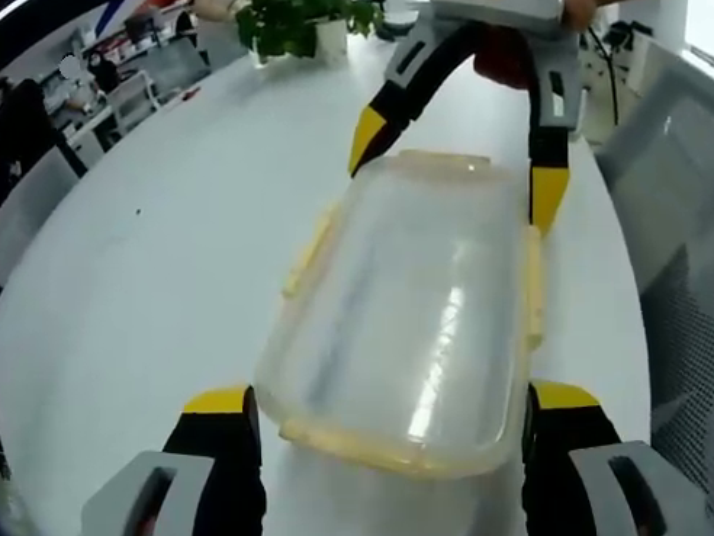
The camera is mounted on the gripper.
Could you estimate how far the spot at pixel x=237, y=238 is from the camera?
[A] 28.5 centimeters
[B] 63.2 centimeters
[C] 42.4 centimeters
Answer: A
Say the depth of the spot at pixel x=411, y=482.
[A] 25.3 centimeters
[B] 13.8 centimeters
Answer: B
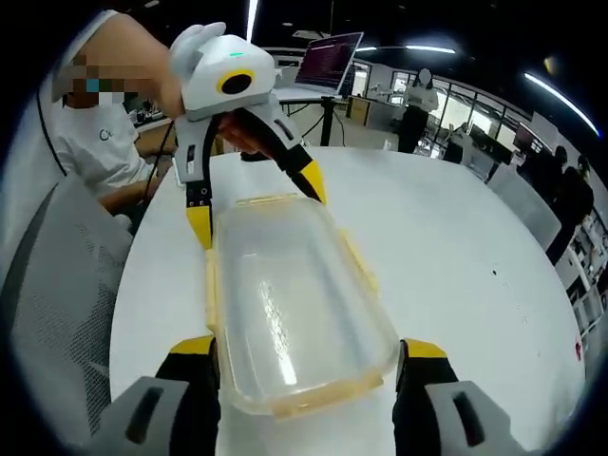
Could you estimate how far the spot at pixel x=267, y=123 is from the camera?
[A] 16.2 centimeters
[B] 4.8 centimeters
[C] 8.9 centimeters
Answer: A
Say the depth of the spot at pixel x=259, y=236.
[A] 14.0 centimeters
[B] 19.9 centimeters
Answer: B
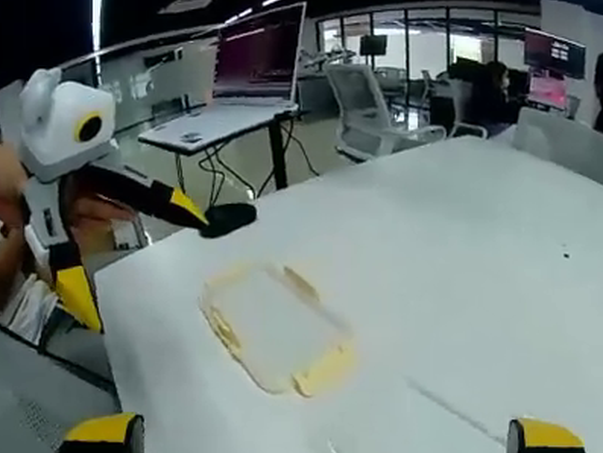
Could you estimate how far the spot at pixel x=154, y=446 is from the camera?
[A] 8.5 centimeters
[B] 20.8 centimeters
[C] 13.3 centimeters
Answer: B
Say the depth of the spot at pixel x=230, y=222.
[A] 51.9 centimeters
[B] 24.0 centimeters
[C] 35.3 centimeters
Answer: A
